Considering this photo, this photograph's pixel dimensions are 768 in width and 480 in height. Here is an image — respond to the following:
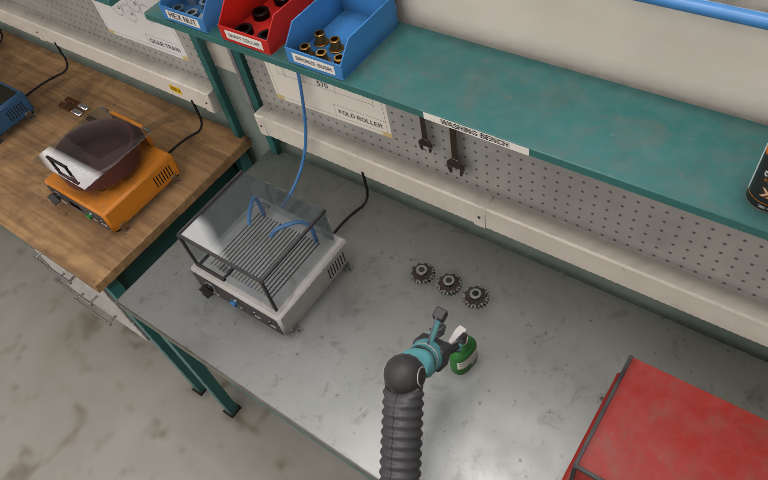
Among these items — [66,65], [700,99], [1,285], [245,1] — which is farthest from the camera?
[1,285]

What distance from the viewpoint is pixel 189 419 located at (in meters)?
2.576

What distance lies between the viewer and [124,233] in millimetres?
2055

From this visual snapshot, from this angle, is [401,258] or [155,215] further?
[155,215]

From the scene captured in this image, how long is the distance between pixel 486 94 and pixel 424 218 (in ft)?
2.388

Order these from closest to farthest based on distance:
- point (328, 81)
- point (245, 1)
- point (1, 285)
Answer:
point (328, 81), point (245, 1), point (1, 285)

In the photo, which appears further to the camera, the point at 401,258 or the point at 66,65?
the point at 66,65

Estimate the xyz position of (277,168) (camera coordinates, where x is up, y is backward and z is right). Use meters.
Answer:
(0.236, -2.132, -0.352)

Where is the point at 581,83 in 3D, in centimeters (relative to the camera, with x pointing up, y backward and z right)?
(29.1, -119.9, 36.7)

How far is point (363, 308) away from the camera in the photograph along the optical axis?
5.750 feet

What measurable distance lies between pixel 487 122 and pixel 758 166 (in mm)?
440

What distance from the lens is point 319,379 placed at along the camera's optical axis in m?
1.643

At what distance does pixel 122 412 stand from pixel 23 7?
5.505ft

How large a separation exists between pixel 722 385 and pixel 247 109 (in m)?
1.582

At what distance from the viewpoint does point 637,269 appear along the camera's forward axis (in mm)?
1459

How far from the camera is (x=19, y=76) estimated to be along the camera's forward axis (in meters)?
2.691

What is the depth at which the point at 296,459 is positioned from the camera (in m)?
2.412

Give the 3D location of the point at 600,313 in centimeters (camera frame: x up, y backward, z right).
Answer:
(-18.7, -163.9, 55.0)

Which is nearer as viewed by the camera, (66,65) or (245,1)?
(245,1)

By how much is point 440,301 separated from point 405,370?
1.837 ft

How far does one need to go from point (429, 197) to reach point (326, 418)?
0.633 metres

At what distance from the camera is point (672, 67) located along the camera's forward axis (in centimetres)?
110.3

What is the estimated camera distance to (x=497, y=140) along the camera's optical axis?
1153mm
